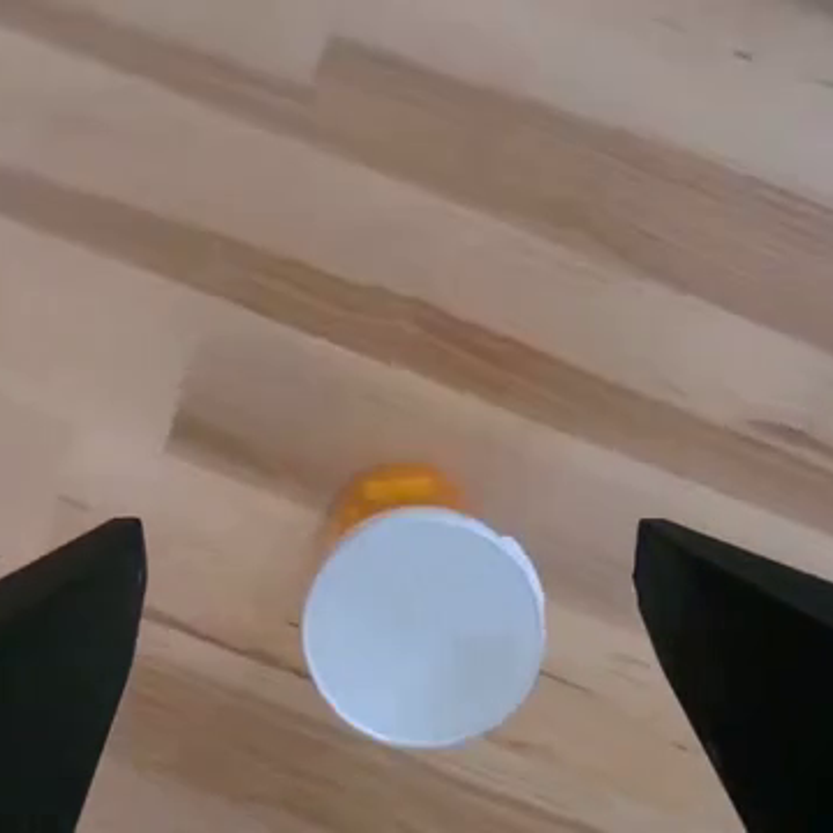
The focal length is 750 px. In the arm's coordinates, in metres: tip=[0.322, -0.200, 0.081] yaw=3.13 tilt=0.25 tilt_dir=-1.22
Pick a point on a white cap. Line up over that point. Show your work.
White cap: at (422, 621)
Where the gripper would land: (403, 503)
Gap right in the image ~ 0.003 m
Gap up in the image ~ -0.021 m
Image right, in the arm's axes = (cos(yaw), sin(yaw)) = (cos(3.13), sin(3.13)) = (-1.000, 0.012)
Image up, in the arm's axes = (-sin(yaw), cos(yaw)) = (-0.012, -1.000)
Move = gap right * image right + gap up * image up = 0.003 * (-1.000, 0.012) + (-0.021) * (-0.012, -1.000) = (-0.003, 0.021) m
Goal = tip + move = (0.322, -0.200) + (-0.003, 0.021) = (0.319, -0.179) m
Length of the move = sqrt((-0.003)**2 + 0.021**2) = 0.021 m
Lined up before moving (within 0.02 m)? 0.021 >= 0.02, so no
